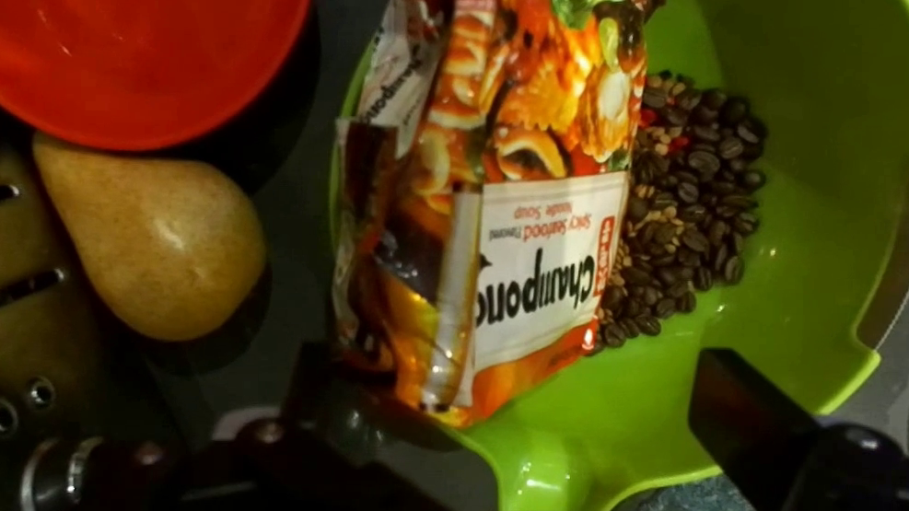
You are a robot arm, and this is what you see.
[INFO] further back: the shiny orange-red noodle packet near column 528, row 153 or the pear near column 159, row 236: The pear.
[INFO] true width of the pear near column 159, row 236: 7 centimetres.
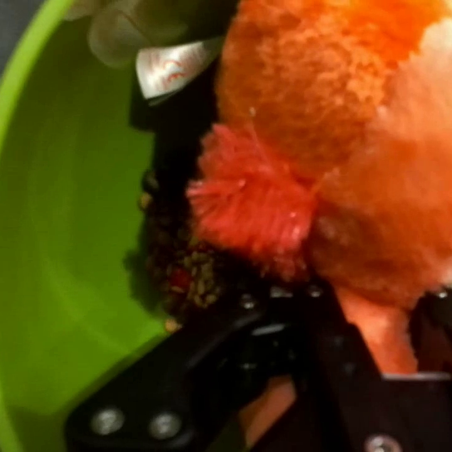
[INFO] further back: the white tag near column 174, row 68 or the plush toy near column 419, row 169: The white tag.
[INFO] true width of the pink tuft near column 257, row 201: 3 centimetres.
